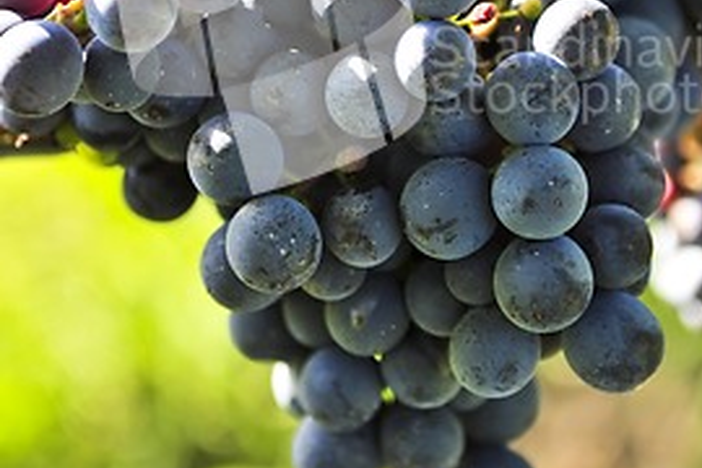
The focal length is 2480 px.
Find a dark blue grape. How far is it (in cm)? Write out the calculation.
Position in the image: (542, 284)
Endpoints: (497, 302), (588, 263)
Apparent size = sqrt((588 - 497)^2 + (302 - 263)^2) = 99 px
Actual size: about 1.3 cm
Depth = focal length * actual size / apparent size = 2480 * 1.3 / 99 = 32.6 cm
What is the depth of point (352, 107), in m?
0.322
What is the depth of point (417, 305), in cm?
33.8
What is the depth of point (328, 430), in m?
0.368
